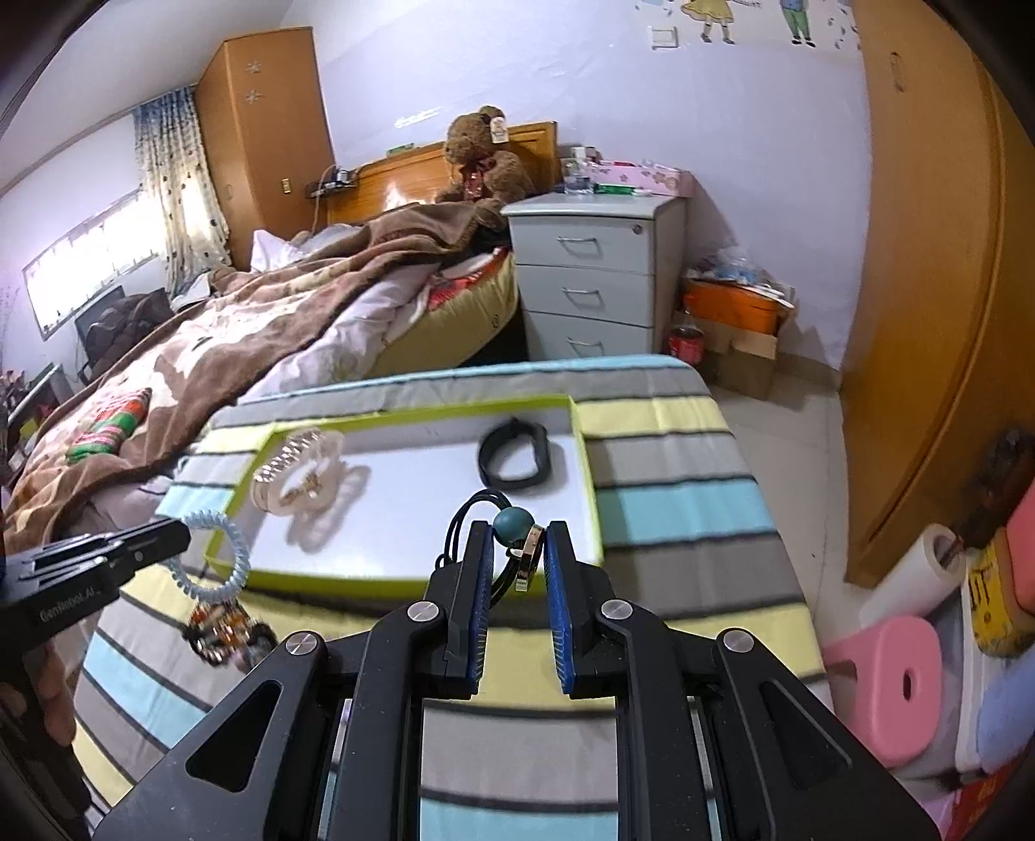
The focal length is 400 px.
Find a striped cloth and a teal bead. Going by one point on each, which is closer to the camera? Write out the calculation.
Striped cloth: at (522, 760), depth ≈ 14.3 cm
Teal bead: at (512, 524), depth ≈ 12.2 cm
Depths: 12.2 < 14.3
Closer: teal bead
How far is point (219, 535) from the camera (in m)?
0.238
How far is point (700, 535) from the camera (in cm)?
22.7
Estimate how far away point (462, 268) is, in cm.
101.6
